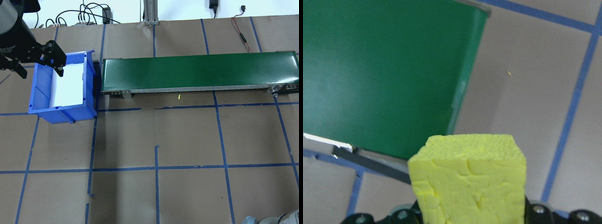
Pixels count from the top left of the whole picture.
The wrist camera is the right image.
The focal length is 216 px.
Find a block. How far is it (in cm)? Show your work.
Location: (469, 175)
Edge pixels: (410, 178), (526, 178)
Size in pixels = 526 − 410 = 116 px
Physical size ≈ 5.6 cm
Depth = focal length × physical size / size in pixels = 216 × 5.6 / 116 = 10.4 cm
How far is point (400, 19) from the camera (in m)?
0.19
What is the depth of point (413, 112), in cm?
20.3
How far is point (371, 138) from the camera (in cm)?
20.4
